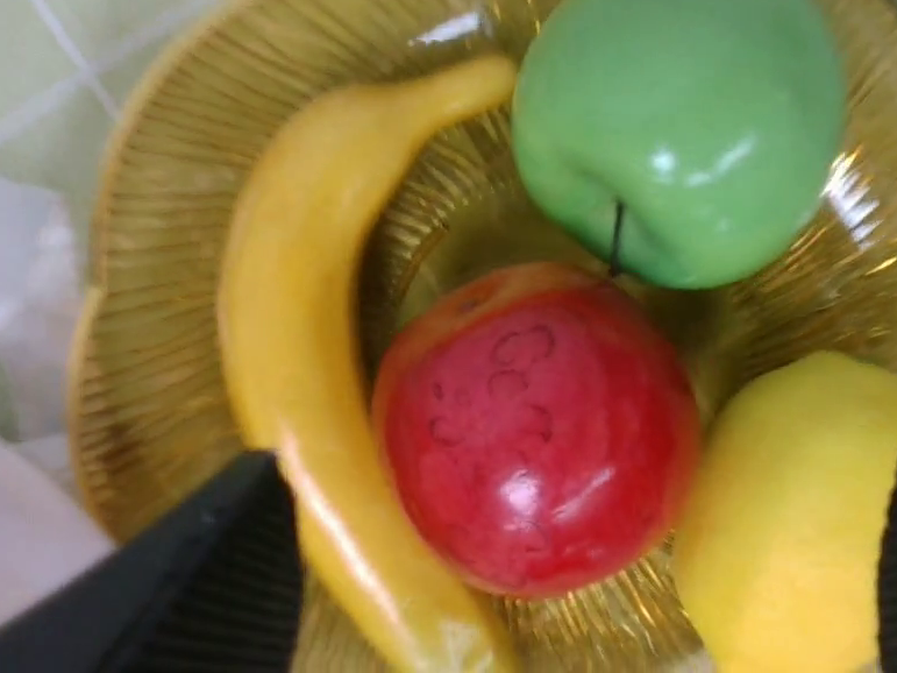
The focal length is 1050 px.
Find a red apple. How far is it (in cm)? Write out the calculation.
Location: (536, 430)
Edge pixels: (483, 276), (597, 582)
Apparent size = √((597 - 483)² + (582 - 276)²) = 327 px
Actual size ≈ 7.5 cm
Depth = focal length × actual size / apparent size = 1050 × 7.5 / 327 = 24.1 cm
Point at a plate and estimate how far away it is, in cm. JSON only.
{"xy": [170, 125], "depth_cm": 25.8}
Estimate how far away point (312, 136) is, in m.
0.253
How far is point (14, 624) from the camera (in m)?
0.081
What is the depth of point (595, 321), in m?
0.236
